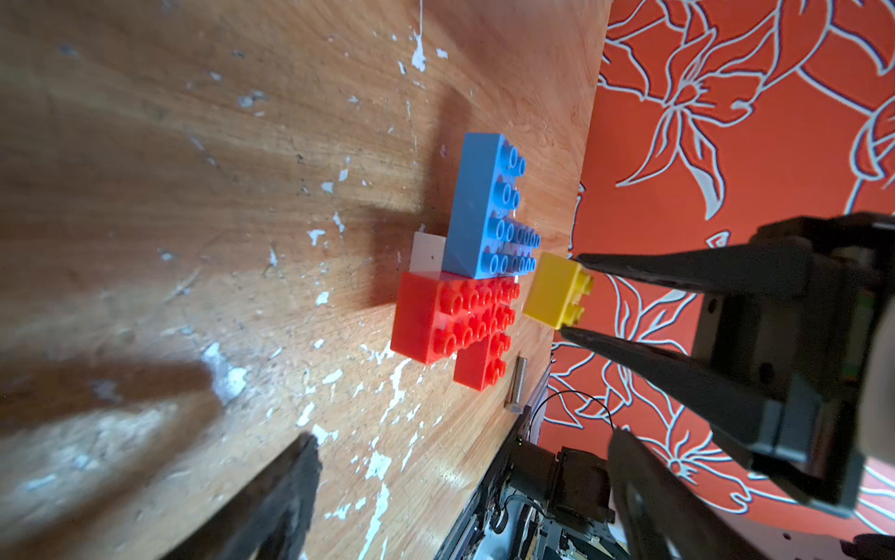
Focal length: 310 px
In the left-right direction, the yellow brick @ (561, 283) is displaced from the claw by 2.3 inches right.
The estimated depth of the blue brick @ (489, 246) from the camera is 6.1 inches.
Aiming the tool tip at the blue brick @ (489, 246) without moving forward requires 0.7 inches right and 1.1 inches up.
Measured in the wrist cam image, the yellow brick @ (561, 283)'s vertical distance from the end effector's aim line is 0.3 inches up.
